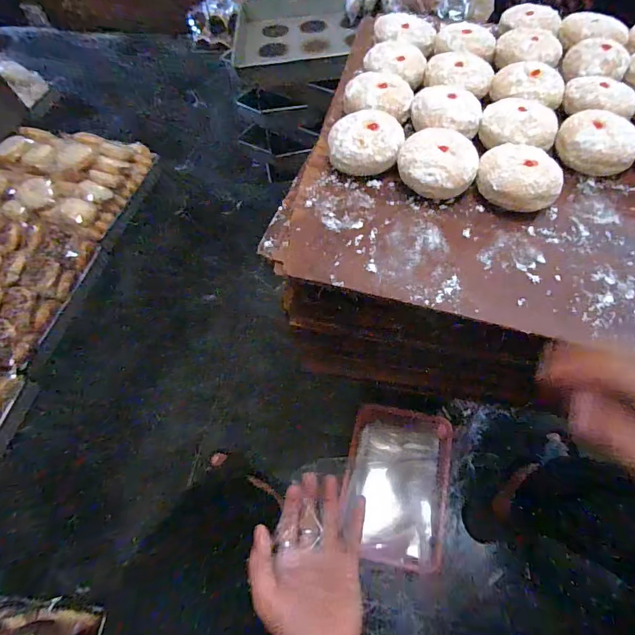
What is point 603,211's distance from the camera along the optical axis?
40.8cm

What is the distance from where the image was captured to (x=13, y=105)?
5.139ft

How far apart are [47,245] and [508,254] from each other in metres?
1.204

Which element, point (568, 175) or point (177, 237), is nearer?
point (568, 175)

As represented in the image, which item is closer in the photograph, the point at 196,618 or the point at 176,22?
the point at 196,618

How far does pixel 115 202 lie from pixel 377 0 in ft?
3.226

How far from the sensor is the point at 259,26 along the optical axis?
1.134 metres

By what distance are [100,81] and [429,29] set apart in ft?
5.781

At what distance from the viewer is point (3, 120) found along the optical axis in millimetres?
1525

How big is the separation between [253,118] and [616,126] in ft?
3.473

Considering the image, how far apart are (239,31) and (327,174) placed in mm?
949

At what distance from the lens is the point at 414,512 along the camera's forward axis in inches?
31.54

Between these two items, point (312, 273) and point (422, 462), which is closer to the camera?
point (312, 273)

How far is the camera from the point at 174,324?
60.90 inches

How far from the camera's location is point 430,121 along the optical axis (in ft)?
1.485

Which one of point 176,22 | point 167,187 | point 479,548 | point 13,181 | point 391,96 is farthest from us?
point 176,22

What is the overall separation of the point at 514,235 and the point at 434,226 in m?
0.085

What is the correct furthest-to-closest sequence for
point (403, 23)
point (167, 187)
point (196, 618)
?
1. point (167, 187)
2. point (196, 618)
3. point (403, 23)

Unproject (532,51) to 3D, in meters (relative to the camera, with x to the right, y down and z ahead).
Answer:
(0.296, -0.365, 0.504)

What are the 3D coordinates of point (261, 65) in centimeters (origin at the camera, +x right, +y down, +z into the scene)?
(-15.7, -73.6, 114.9)

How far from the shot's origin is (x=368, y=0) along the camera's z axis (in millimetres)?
1088

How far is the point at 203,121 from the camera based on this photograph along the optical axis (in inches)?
73.74

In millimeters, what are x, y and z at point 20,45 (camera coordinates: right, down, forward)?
(-1134, -1056, 1617)
